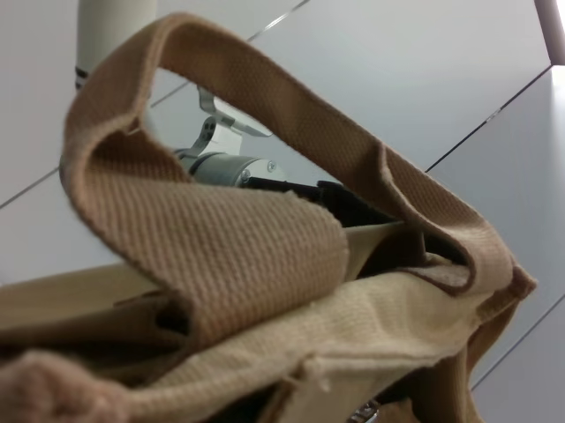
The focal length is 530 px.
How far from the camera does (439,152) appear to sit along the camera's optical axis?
107.1cm

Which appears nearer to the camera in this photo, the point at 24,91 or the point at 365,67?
the point at 24,91

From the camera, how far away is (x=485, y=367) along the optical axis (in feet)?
2.219

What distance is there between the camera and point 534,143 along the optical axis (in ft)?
3.257

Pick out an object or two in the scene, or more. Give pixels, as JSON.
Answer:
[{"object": "handle", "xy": [264, 237]}]

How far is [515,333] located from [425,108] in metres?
0.487

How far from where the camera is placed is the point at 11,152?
29.23 inches

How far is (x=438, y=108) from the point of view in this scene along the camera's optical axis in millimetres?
1042

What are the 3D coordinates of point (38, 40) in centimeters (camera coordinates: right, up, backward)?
(-33.3, 23.0, -71.9)

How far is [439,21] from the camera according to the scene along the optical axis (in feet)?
3.252

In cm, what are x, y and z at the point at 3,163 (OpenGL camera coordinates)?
(-39.2, 6.8, -74.1)

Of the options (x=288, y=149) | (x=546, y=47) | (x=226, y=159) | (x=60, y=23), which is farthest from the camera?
(x=546, y=47)

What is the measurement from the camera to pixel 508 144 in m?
1.027

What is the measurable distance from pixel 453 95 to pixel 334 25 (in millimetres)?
300

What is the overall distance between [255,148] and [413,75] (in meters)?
0.339

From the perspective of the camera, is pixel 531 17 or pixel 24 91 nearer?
pixel 24 91

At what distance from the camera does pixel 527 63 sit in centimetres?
111.3

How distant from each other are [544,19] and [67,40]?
3.019 feet
